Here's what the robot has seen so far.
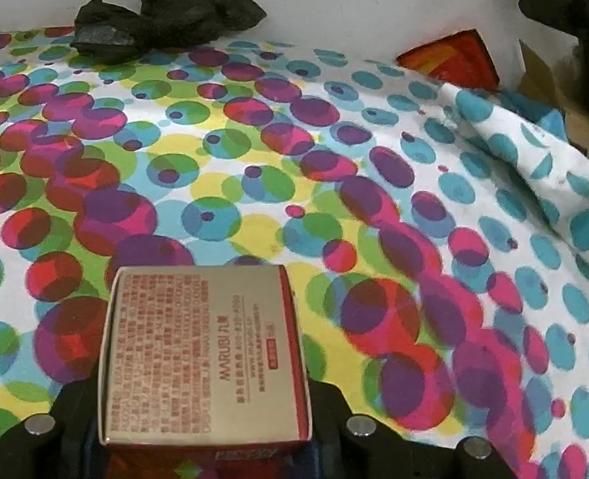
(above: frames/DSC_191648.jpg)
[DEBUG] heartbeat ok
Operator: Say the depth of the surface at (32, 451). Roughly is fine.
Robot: Around 6 cm.
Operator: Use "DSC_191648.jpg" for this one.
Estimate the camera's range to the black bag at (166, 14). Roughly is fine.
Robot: Around 24 cm.
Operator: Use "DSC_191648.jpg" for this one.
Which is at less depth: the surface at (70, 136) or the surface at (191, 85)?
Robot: The surface at (70, 136) is closer to the camera.
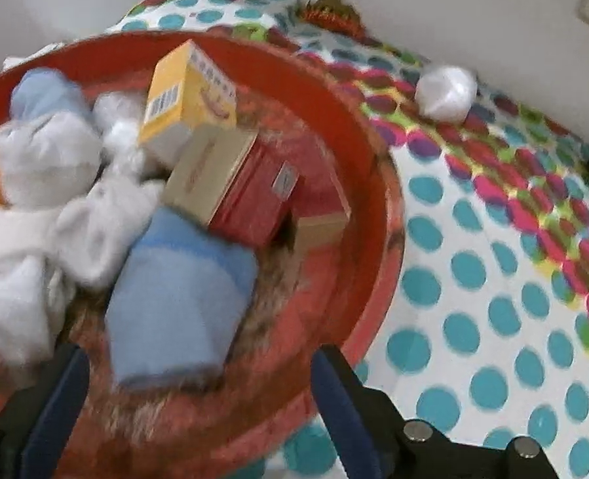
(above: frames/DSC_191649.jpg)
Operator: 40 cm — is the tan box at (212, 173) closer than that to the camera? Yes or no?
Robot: Yes.
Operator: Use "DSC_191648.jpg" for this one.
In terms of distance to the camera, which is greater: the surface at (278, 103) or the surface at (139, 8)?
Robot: It's the surface at (139, 8).
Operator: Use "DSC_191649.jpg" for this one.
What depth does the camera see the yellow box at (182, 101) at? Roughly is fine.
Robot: Maybe 19 cm.
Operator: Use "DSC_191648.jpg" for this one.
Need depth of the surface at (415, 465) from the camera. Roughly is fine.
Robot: Approximately 7 cm.
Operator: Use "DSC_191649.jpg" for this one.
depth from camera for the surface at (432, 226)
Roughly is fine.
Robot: It's roughly 24 cm from the lens.
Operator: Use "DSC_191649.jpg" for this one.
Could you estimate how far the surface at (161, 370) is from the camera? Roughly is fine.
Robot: Around 14 cm.
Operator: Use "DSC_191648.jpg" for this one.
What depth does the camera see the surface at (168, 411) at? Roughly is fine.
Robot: Approximately 7 cm.
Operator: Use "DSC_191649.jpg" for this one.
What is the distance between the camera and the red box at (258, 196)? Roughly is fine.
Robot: Approximately 18 cm.
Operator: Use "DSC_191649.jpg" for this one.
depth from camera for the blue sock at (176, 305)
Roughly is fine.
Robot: The depth is 15 cm.
